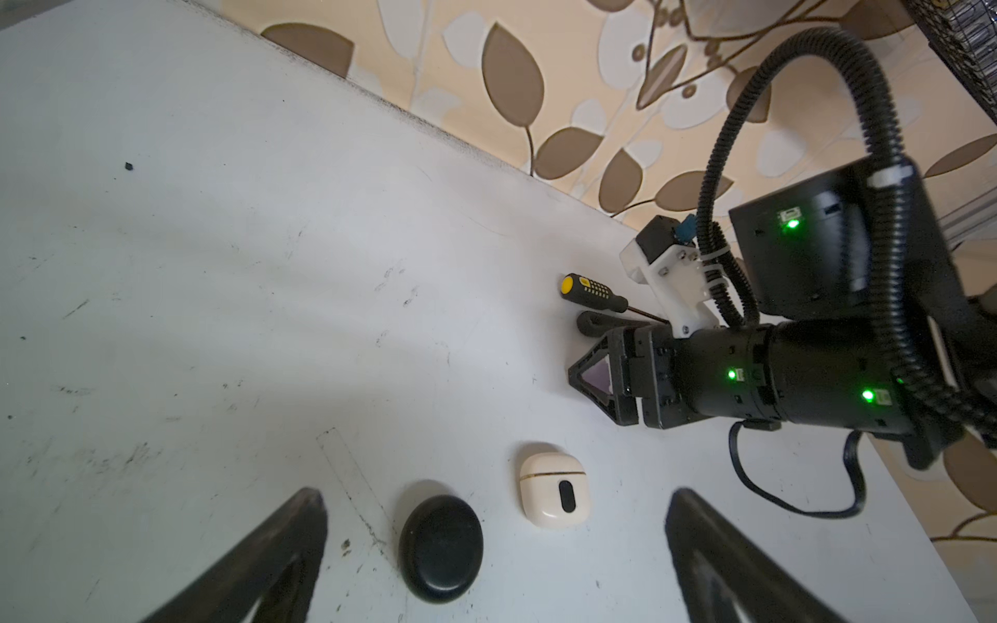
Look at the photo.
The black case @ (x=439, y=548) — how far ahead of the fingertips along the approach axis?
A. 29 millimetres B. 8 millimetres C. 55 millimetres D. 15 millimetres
C.
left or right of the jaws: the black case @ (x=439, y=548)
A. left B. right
A.
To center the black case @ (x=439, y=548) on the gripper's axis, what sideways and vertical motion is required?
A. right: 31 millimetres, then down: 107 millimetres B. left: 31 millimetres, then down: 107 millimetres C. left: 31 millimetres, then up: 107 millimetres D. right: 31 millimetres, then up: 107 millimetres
B.
